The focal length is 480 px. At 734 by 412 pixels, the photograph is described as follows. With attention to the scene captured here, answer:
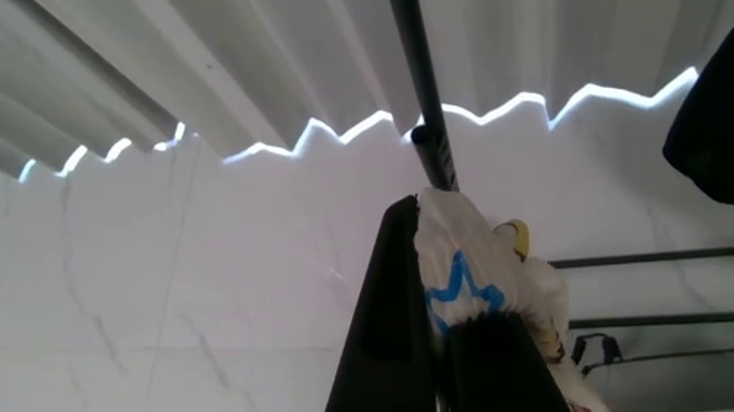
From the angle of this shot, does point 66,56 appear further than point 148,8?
Yes

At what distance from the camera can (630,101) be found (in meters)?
1.203

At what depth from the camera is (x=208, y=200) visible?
146.0 cm

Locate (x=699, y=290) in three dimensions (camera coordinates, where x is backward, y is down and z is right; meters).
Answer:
(-1.001, 0.186, 0.735)

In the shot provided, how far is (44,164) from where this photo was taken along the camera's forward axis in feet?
5.476

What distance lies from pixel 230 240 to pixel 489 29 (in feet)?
2.950

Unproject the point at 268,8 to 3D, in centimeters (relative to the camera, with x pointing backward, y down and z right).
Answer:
(-105.4, -43.3, -21.4)

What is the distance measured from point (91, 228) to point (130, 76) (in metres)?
0.576

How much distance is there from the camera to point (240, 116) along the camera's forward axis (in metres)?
1.376

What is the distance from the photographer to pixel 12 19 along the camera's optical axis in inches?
43.25

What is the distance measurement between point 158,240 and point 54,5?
0.687 meters

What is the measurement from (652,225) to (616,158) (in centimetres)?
19.0

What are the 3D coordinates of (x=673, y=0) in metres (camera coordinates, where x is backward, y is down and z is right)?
(-0.999, -0.442, 0.659)

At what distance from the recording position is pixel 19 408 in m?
1.376

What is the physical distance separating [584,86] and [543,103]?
0.111 meters

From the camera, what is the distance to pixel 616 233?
1.097m

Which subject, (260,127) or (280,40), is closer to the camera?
(280,40)

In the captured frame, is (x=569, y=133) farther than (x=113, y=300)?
No

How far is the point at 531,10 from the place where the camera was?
1.053m

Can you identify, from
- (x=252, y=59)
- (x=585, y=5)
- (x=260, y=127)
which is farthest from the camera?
(x=260, y=127)

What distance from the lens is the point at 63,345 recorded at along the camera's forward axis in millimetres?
1419

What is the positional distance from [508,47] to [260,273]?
880 mm

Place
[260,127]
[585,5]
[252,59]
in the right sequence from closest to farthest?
[585,5] → [252,59] → [260,127]
